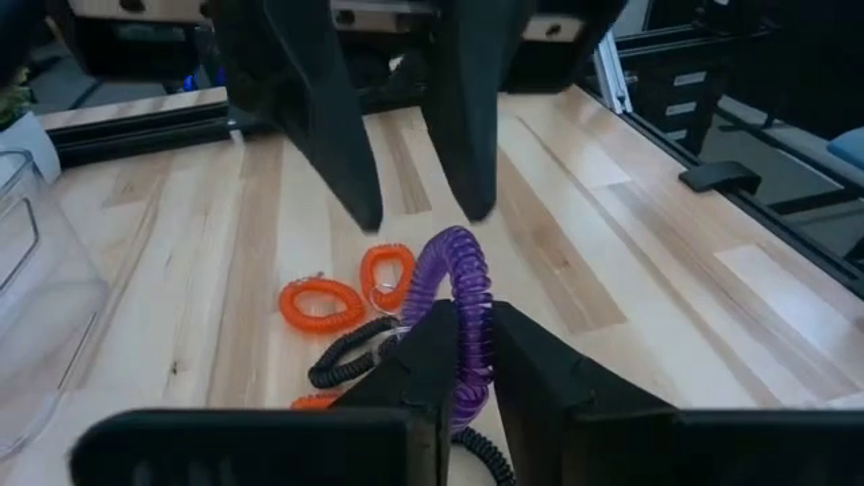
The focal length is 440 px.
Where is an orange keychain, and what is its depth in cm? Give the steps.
Position in the image: (326, 324)
Edges: (280, 305), (363, 305)
Span in pixels = 363 - 280 = 83 px
True span: about 5.8 cm
Depth = focal length * true span / span in pixels = 440 * 5.8 / 83 = 30.7 cm
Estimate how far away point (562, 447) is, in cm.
6.2
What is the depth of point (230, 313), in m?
0.310
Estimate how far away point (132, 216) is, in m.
0.415
